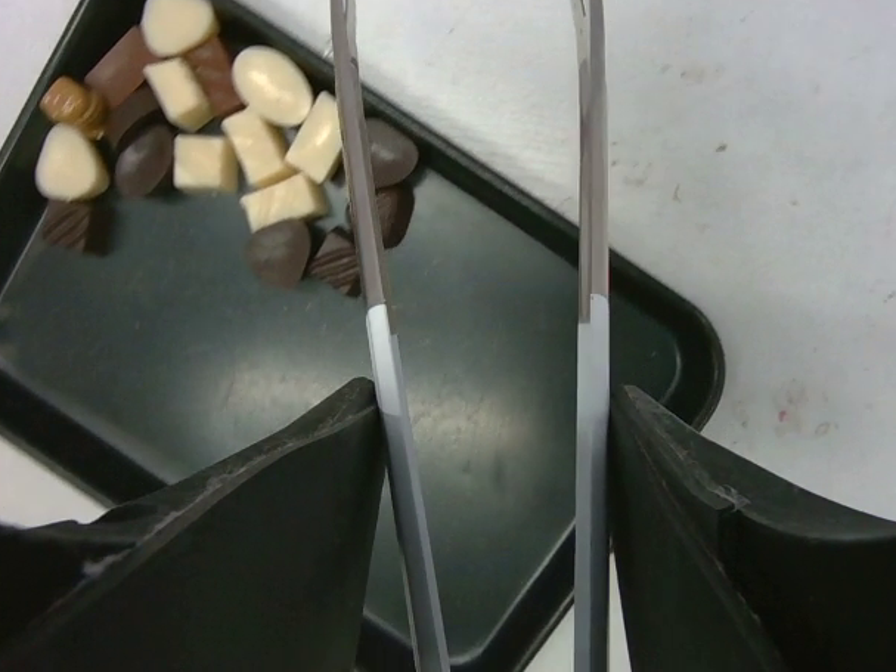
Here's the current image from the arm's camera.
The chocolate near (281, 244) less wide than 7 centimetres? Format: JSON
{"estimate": true}
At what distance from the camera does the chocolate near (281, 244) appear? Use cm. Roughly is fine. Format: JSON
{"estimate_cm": 30}
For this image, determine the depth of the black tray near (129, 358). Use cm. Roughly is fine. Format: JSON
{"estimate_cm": 33}
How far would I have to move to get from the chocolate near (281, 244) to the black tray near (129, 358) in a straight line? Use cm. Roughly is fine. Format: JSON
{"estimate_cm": 11}
